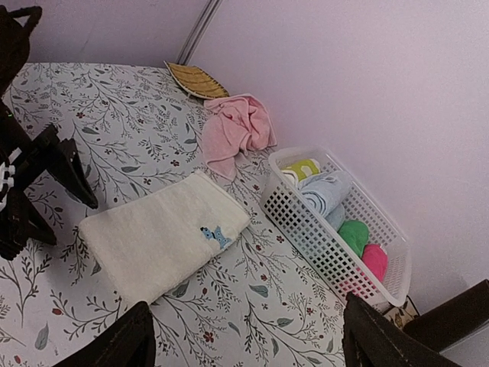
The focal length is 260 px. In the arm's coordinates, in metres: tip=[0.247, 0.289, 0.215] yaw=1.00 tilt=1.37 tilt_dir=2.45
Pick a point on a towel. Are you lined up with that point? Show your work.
Towel: pixel (150, 242)
Spot straight below the gripper: below the picture
Offset right in the picture ≈ -0.032 m
Offset up in the picture ≈ 0.154 m
Picture right, in the arm's axes = (cos(yaw), sin(yaw)) = (cos(1.00), sin(1.00)) = (0.540, 0.841)
Picture up, in the arm's axes = (-sin(yaw), cos(yaw)) = (-0.841, 0.540)
Move = offset right × picture right + offset up × picture up = -0.032 × (0.540, 0.841) + 0.154 × (-0.841, 0.540) = (-0.147, 0.056) m
Goal = tip + move = (0.247, 0.289) + (-0.147, 0.056) = (0.100, 0.345) m
Distance to move = √((-0.147)² + 0.056²) = 0.157 m
Lined up (within 0.02 m)? 0.157 ≥ 0.02, so no
